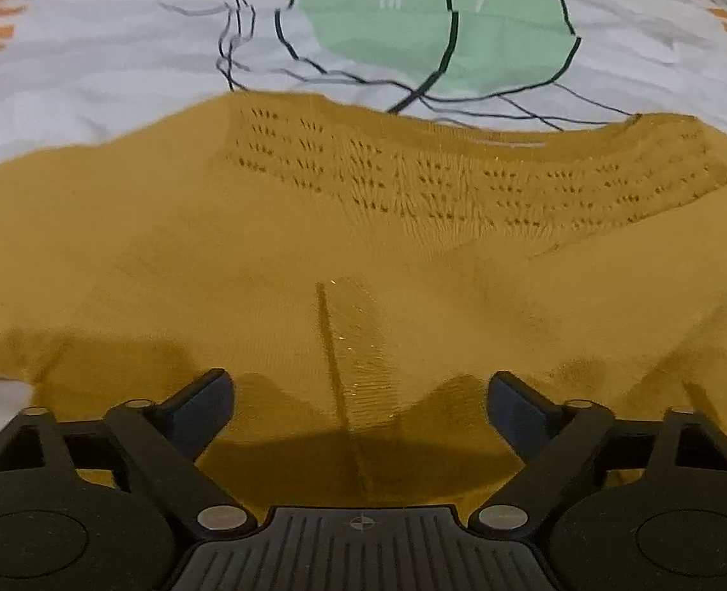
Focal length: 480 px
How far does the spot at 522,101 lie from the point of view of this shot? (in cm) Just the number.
25.5
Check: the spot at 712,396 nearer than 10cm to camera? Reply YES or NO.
NO
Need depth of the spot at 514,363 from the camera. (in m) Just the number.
0.158
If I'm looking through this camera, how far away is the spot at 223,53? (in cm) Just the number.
28.0
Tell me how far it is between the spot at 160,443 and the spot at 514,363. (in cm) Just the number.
11.9
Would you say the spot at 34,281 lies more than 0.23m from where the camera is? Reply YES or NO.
NO
